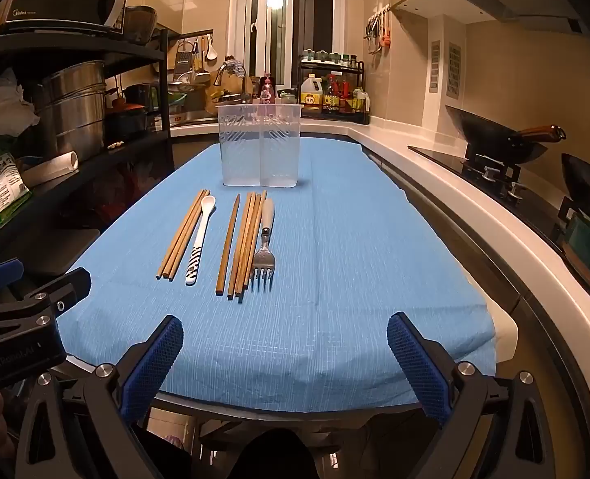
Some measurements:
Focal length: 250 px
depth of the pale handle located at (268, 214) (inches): 13.1
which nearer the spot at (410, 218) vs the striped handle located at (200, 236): striped handle located at (200, 236)
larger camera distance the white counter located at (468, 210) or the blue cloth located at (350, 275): white counter
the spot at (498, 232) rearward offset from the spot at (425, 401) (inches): 7.8
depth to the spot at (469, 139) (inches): 21.2
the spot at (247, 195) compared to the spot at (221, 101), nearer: spot at (247, 195)
